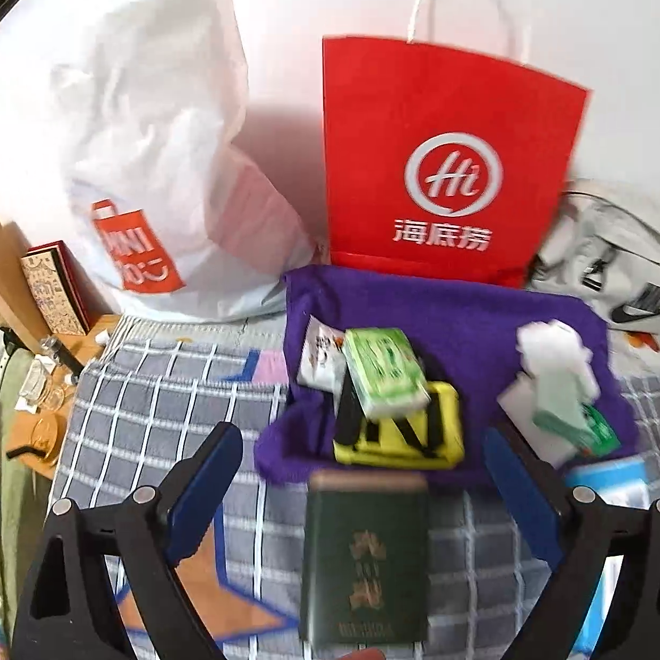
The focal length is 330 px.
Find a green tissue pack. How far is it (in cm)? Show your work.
Pixel: (385, 372)
Opposite edges: (372, 328), (401, 417)
Size in the image = √((401 - 372)² + (417 - 328)²) = 94 px
Actual size ≈ 7.8 cm
Distance = focal length × actual size / size in the image = 330 × 7.8 / 94 = 27.4 cm
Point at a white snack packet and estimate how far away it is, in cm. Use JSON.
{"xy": [321, 356], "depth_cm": 29.2}
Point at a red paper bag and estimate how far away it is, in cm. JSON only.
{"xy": [449, 169], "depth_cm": 25.1}
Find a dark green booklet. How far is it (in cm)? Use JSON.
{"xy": [367, 554], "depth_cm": 16.7}
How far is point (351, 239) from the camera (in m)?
0.327
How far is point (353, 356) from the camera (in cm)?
25.8
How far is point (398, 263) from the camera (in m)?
0.344
